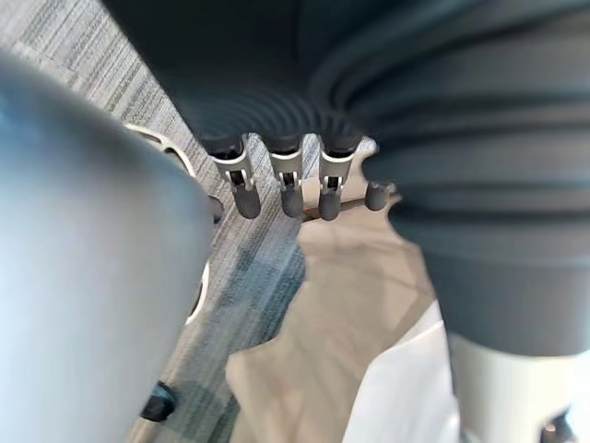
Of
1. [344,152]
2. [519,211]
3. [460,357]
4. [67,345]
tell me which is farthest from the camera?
[344,152]

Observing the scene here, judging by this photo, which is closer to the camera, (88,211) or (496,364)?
(496,364)

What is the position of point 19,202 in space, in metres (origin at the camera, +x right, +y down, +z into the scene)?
(-0.093, -0.009, 0.091)

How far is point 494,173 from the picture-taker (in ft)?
0.159

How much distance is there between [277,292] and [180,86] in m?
0.620

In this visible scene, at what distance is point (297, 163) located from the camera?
0.492 ft

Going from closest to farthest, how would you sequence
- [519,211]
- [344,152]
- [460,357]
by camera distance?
[519,211], [460,357], [344,152]

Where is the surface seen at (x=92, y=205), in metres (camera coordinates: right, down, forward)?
(-0.079, -0.009, 0.106)

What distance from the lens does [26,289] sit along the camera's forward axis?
0.292ft

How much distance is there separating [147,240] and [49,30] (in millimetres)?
747

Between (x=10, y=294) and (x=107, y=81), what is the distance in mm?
662

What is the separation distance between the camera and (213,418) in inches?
25.22

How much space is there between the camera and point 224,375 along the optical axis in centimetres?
63.9

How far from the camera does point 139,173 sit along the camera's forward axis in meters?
0.123

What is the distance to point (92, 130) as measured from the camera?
0.113 meters

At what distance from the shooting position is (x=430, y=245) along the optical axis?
6.0 centimetres

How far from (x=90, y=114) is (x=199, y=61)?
83 millimetres

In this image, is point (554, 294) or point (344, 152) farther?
point (344, 152)

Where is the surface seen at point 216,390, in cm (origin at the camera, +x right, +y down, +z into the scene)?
(-19.9, 36.8, 64.3)

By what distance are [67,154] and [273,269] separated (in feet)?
1.886

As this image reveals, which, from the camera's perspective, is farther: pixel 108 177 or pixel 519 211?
pixel 108 177

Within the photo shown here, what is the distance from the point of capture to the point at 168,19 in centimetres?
5.6

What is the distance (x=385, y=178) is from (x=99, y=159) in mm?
111
